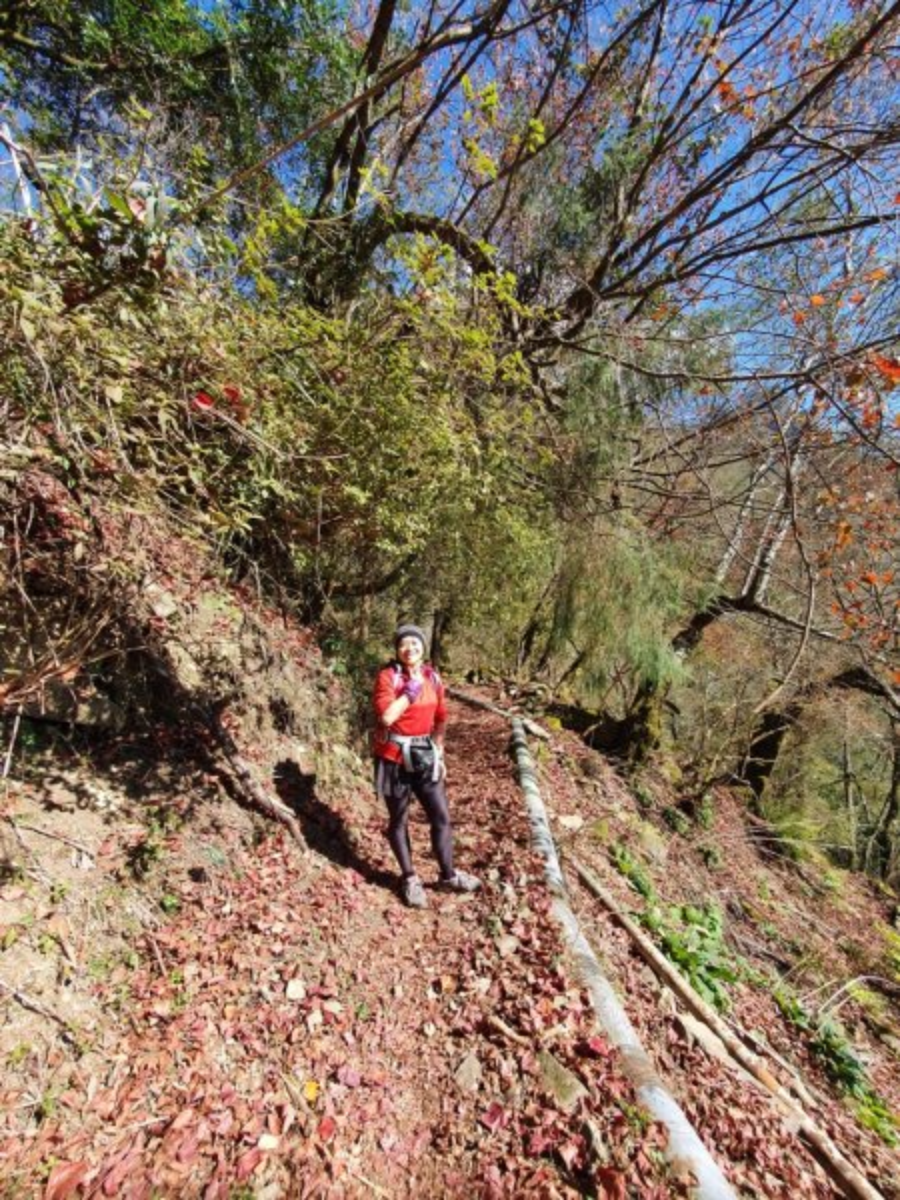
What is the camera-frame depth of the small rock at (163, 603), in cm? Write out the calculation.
Edge pixels: (149, 584), (170, 617)
Real size parallel to the image plane ≈ 29.6 cm
Size in pixels = √((170 - 149)² + (617 - 584)²) = 39 px
Focal length ≈ 530 px
Distance = focal length · real size / size in pixels = 530 · 29.6 / 39 = 402.3 cm
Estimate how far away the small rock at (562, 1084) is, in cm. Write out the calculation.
Edge pixels: (538, 1056), (579, 1102)
Real size parallel to the image plane ≈ 31.0 cm
Size in pixels = √((579 - 538)² + (1102 - 1056)²) = 62 px
Distance = focal length · real size / size in pixels = 530 · 31.0 / 62 = 265.0 cm
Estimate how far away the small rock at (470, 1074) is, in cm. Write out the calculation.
Edge pixels: (472, 1050), (472, 1093)
Real size parallel to the image plane ≈ 22.6 cm
Size in pixels = 1093 - 1050 = 43 px
Distance = focal length · real size / size in pixels = 530 · 22.6 / 43 = 278.6 cm
